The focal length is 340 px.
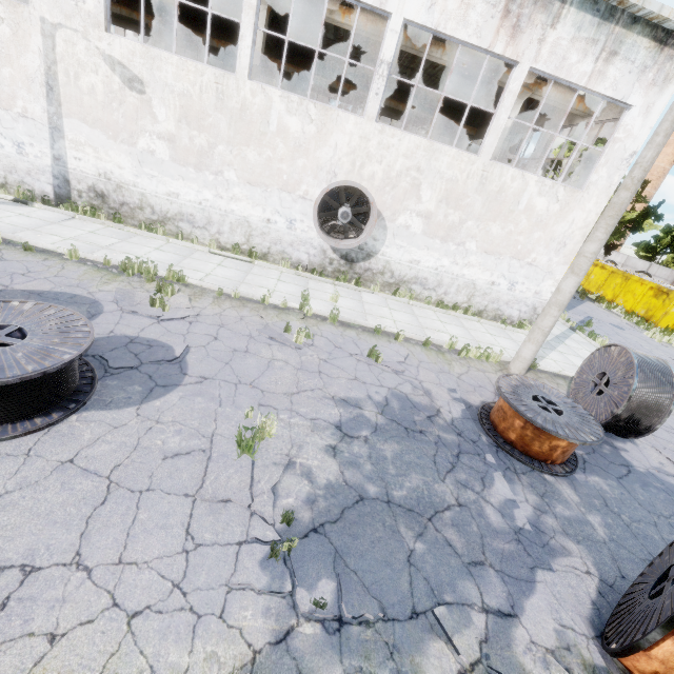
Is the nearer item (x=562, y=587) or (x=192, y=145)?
(x=562, y=587)

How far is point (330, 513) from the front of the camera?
4430 millimetres

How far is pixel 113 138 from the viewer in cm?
1092

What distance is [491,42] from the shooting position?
9961mm

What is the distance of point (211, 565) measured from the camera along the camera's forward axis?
11.6 ft

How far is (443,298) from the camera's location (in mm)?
13703

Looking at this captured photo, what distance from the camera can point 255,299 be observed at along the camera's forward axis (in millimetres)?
9562

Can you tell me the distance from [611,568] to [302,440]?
4856mm

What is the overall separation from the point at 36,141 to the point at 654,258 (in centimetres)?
5010

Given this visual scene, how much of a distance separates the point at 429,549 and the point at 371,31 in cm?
1564

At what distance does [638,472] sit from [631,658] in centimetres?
542

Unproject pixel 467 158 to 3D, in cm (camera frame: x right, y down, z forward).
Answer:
(438, -602, 1136)

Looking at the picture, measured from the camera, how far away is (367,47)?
19.5 metres

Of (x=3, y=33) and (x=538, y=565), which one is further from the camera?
(x=3, y=33)

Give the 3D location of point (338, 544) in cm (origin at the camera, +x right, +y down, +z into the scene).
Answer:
(2, 253, 409)

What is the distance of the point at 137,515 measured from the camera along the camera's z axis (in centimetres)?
377

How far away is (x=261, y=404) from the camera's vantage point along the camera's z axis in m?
5.88

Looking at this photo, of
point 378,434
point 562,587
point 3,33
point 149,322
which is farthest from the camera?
point 3,33

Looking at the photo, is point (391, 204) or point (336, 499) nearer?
point (336, 499)

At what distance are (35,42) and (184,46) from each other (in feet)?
61.8

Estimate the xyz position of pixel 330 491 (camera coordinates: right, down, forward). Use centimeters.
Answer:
(-10, 216, 473)

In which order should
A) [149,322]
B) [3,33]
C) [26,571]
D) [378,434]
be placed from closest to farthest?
[26,571], [378,434], [149,322], [3,33]

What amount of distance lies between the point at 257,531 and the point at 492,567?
10.1 feet
